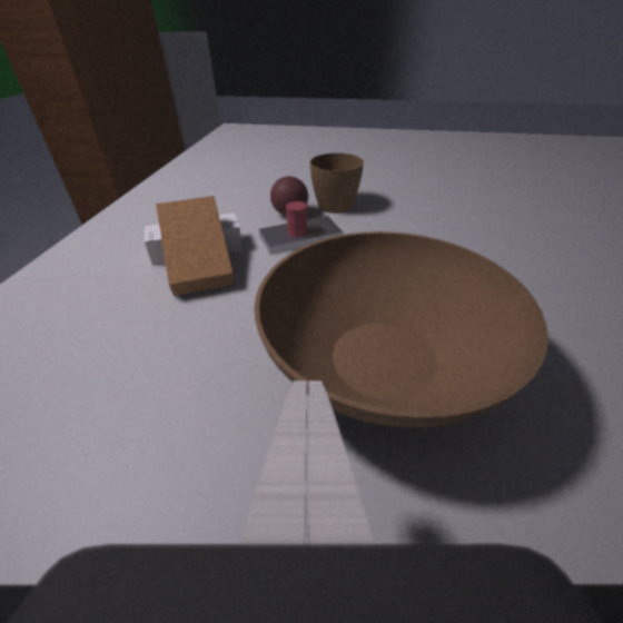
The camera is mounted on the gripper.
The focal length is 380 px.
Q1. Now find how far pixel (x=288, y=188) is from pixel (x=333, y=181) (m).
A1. about 0.048 meters

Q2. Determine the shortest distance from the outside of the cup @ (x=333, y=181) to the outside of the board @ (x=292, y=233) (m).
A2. about 0.020 meters

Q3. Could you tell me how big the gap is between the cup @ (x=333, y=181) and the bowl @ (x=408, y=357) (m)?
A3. about 0.139 meters

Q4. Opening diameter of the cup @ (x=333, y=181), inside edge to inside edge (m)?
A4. about 0.057 meters

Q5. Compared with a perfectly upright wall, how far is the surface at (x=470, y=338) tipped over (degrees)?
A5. about 50 deg

